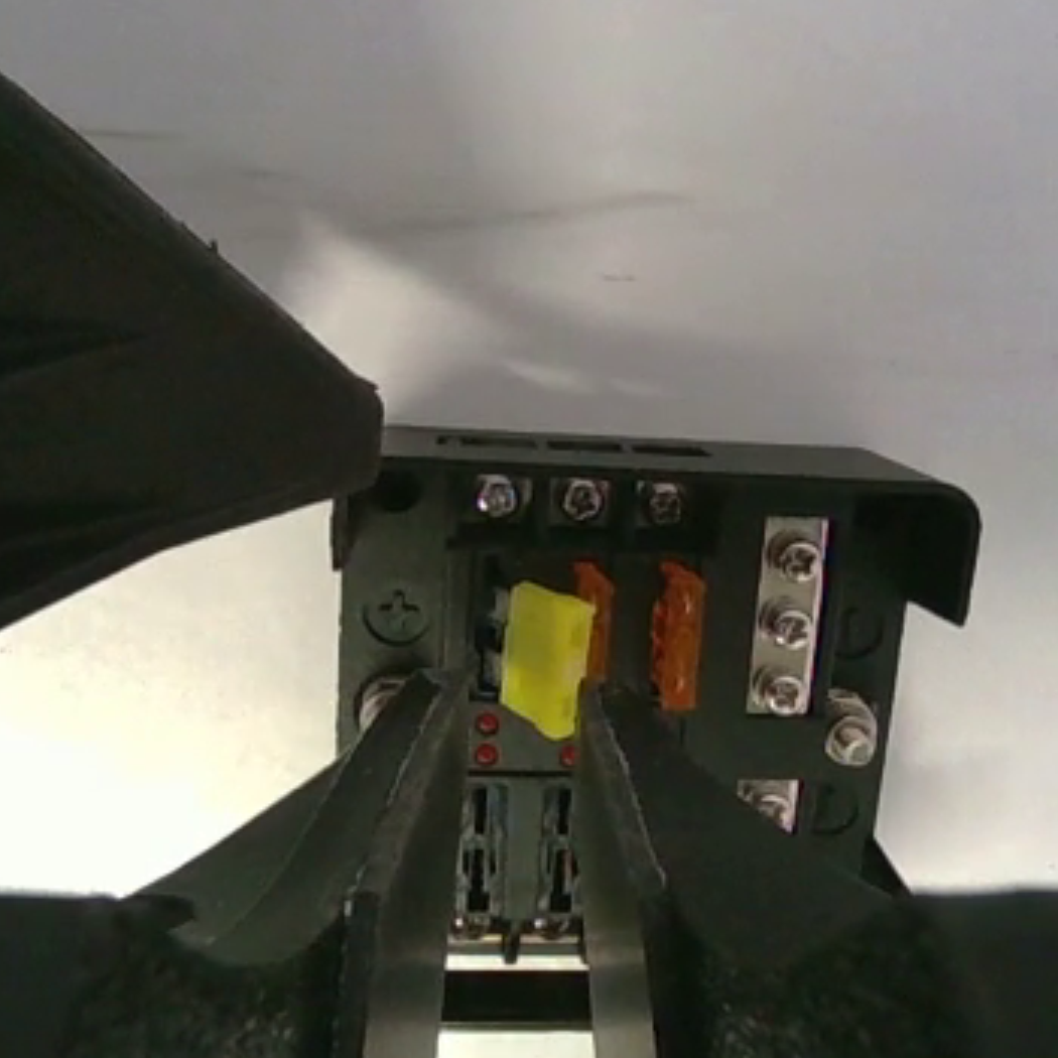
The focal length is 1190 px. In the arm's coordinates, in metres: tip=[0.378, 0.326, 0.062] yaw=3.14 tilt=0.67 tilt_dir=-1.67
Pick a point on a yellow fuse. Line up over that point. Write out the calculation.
Yellow fuse: at (548, 624)
Going straight down, the gripper lands at: (492, 669)
Offset right in the picture ≈ 0.007 m
Offset up in the picture ≈ 0.007 m
Picture right, in the arm's axes = (cos(yaw), sin(yaw)) = (cos(3.14), sin(3.14)) = (-1.000, 0.002)
Picture up, in the arm's axes = (-sin(yaw), cos(yaw)) = (-0.002, -1.000)
Move = offset right × picture right + offset up × picture up = 0.007 × (-1.000, 0.002) + 0.007 × (-0.002, -1.000) = (-0.007, -0.007) m
Target = tip + move = (0.378, 0.326) + (-0.007, -0.007) = (0.371, 0.319) m
Distance to move = √((-0.007)² + (-0.007)²) = 0.010 m
Lined up already (within 0.02 m)? 0.010 < 0.02, so yes
